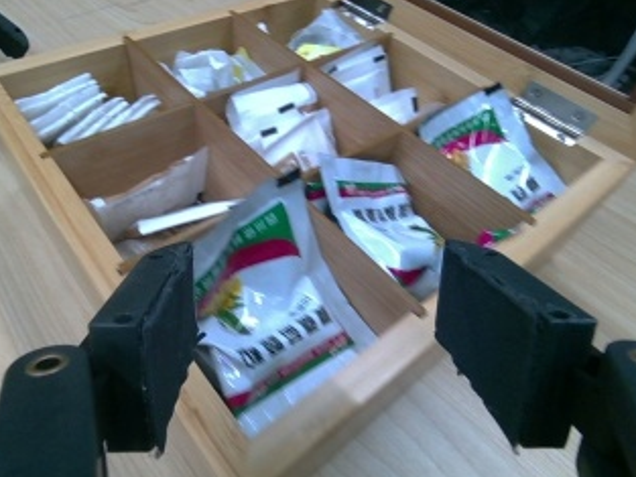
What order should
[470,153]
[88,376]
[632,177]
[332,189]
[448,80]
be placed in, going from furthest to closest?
[632,177], [448,80], [470,153], [332,189], [88,376]

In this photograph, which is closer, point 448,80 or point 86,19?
point 448,80

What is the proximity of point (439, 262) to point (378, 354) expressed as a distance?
58mm

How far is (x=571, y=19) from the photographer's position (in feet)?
5.943

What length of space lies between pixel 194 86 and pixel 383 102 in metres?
0.112

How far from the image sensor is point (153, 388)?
0.068m

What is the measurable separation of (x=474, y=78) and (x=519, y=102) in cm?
2.7

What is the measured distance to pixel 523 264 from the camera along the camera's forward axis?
0.169 m

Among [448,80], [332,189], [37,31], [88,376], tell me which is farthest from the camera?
[37,31]

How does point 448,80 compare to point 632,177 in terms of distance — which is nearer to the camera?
point 448,80

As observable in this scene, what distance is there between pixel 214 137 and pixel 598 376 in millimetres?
174

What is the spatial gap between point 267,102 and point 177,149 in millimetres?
51

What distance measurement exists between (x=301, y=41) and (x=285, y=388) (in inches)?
9.09

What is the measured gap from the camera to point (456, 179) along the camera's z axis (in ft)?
0.651

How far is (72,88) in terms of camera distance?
20.8 centimetres

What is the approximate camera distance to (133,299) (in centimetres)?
7.2

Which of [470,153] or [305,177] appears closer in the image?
[305,177]

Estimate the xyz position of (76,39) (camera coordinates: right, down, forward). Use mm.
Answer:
(-209, -172, 363)

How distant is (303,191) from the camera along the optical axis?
0.163 m

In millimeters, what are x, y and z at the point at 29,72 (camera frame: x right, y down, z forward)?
(-142, -82, 204)

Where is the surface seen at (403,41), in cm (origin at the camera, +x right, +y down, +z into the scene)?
(5.0, -11.8, 26.9)

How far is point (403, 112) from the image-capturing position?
0.908 feet

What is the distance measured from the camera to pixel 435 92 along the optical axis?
26.7cm
